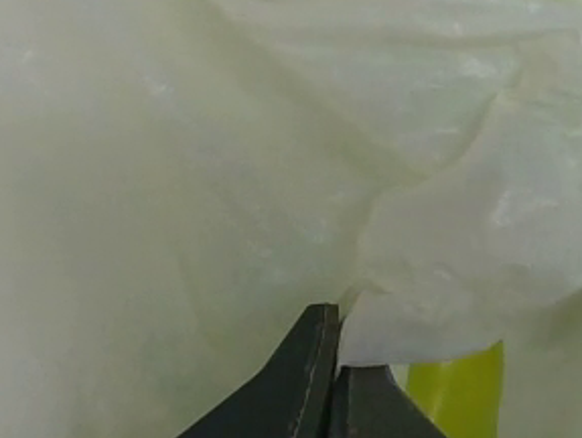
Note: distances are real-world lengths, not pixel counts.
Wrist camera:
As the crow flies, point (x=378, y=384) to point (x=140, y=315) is 13cm.
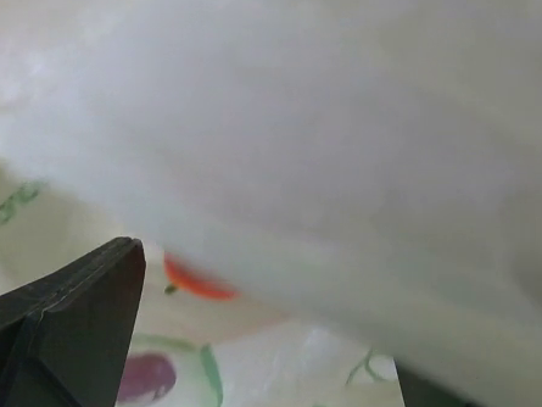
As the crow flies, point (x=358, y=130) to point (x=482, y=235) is 6cm.
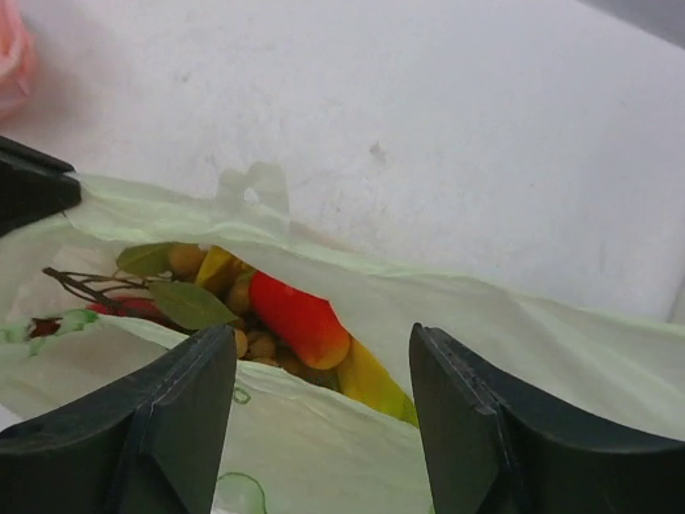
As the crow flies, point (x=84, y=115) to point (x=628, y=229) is 50cm.
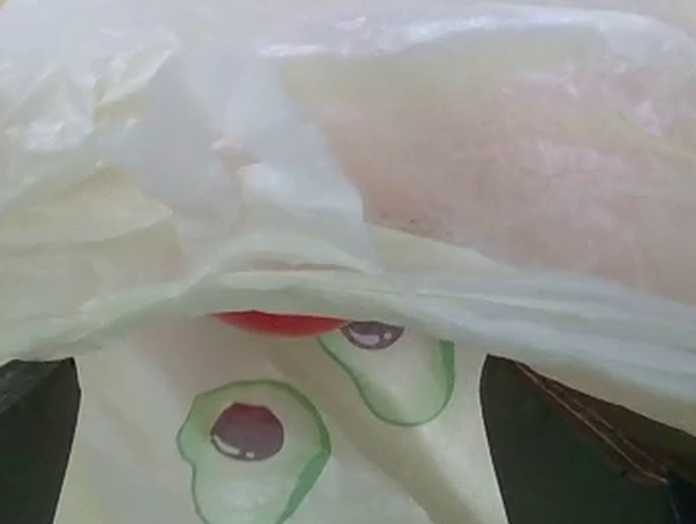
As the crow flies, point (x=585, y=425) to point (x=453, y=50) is 13cm.
